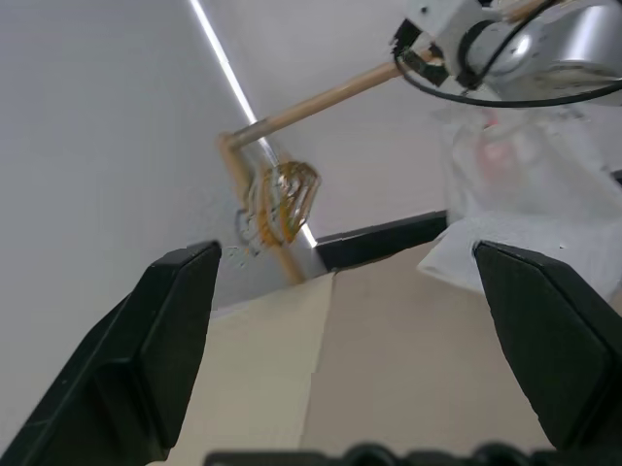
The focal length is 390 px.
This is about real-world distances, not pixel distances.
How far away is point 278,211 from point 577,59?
45.9 centimetres

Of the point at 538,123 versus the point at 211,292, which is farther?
the point at 538,123

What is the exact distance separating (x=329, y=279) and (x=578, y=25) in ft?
1.839

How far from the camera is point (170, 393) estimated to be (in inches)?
2.73

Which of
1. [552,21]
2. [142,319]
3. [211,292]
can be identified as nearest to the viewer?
[142,319]

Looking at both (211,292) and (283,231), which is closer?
(211,292)

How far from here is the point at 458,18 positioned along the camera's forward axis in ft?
1.101

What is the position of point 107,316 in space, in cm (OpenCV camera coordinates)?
(-3.6, 1.5, 6.7)

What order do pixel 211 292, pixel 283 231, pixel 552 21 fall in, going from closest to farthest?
pixel 211 292 < pixel 552 21 < pixel 283 231

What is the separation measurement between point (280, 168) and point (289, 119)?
0.093m

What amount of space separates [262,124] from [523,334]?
685 mm

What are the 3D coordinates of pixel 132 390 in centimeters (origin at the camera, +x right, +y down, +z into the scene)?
(-2.9, 2.6, 6.3)

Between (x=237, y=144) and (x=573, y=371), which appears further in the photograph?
(x=237, y=144)

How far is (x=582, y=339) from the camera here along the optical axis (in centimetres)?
6.6

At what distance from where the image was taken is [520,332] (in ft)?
0.277

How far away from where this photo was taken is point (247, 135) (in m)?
0.720

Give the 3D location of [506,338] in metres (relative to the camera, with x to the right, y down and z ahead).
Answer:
(0.046, 0.025, 0.090)

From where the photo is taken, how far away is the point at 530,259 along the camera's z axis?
0.267 ft

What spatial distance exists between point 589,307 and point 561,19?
12.63 inches

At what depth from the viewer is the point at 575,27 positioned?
0.281 m

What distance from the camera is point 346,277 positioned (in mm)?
741

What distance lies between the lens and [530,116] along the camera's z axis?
44.4cm
